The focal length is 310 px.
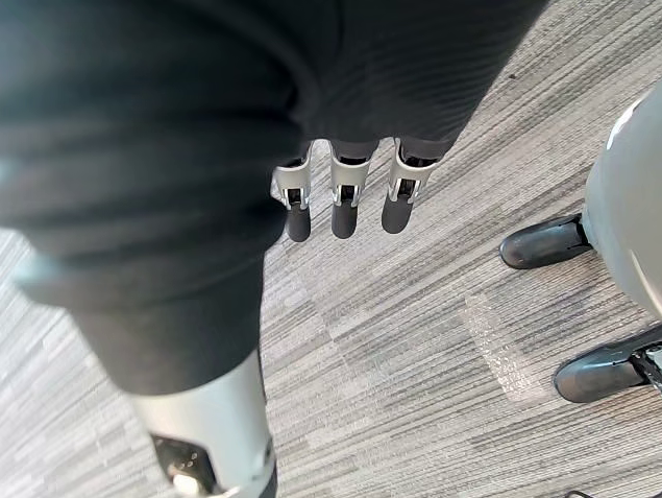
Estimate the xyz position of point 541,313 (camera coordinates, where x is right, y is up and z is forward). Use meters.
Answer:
(0.344, -0.106, 0.517)

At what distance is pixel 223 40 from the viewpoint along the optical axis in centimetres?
4.0

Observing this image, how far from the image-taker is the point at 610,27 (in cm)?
48.3

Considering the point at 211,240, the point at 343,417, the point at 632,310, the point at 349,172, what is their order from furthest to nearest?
the point at 343,417 > the point at 632,310 > the point at 349,172 > the point at 211,240

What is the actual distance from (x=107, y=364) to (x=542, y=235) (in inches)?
22.63

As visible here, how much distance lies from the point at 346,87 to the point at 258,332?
0.055 metres

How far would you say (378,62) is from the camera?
6.2 cm

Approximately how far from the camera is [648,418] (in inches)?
18.13

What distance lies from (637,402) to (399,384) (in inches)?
14.13

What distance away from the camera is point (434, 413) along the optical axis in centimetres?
57.9

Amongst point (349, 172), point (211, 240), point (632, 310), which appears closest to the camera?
point (211, 240)

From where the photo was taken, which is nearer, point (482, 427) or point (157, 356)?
point (157, 356)

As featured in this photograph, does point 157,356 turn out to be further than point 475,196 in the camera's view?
No

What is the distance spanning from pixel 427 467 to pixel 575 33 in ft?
2.541

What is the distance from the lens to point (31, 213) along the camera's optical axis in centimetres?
4.0

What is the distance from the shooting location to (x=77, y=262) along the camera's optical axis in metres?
0.044

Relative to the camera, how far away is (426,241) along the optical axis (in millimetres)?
583

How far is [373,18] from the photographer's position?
0.169 feet

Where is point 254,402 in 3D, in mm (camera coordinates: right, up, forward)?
(-17, -35, 69)

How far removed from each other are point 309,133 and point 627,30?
2.205 feet

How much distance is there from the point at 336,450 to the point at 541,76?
2.573ft

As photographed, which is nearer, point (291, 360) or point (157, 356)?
point (157, 356)

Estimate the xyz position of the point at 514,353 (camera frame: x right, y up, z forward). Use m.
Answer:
(0.310, -0.177, 0.532)
